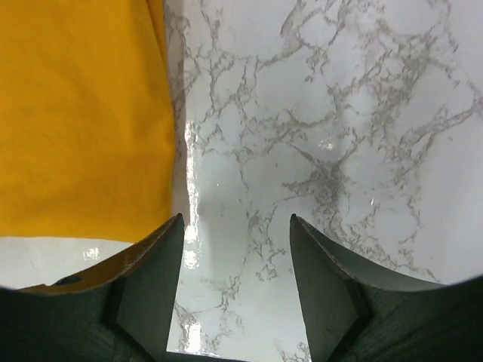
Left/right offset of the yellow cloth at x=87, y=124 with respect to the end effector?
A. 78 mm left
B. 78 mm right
A
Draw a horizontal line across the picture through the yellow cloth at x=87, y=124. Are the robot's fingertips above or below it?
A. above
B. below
B
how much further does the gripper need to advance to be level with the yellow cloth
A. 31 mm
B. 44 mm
B
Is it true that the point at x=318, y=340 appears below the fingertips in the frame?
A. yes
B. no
A
